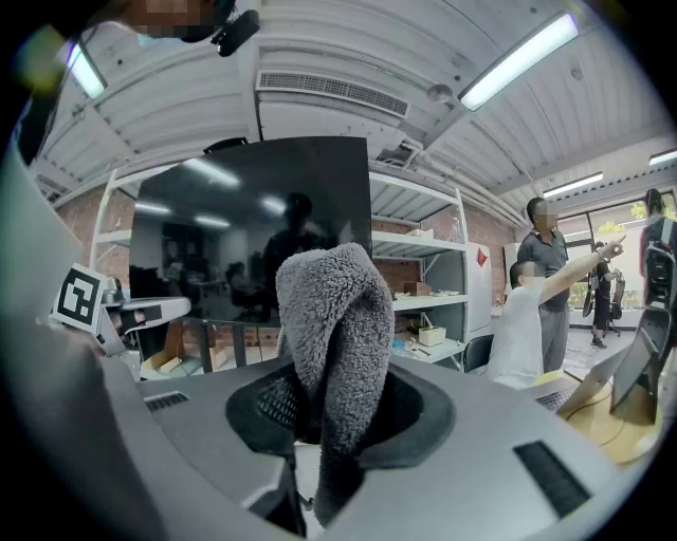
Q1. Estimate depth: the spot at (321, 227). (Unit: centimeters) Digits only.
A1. 55.5

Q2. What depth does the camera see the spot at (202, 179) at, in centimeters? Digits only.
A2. 52.1

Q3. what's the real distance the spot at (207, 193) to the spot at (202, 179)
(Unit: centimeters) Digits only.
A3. 9.4

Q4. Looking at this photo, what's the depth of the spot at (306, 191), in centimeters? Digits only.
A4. 55.0

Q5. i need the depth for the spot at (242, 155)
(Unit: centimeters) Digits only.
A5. 53.3

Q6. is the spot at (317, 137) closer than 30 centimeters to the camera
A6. no

